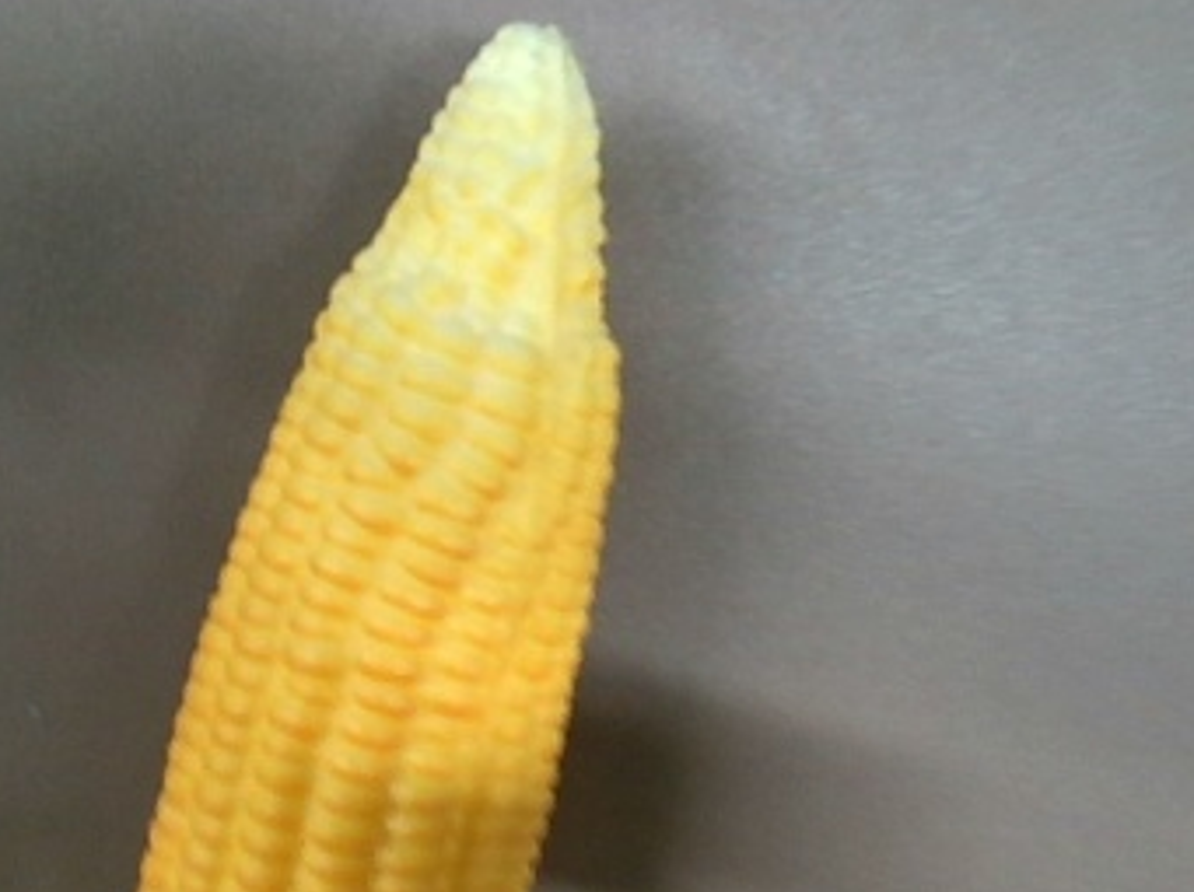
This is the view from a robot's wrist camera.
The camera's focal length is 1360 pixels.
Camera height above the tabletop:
7.1 inches
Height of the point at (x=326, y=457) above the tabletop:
1.4 inches
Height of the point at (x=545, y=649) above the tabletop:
1.3 inches
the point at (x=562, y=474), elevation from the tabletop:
1.4 inches
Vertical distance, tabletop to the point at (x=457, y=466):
1.5 inches
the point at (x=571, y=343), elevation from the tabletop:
1.3 inches
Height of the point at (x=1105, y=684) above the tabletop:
0.0 inches
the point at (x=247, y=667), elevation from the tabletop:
1.4 inches
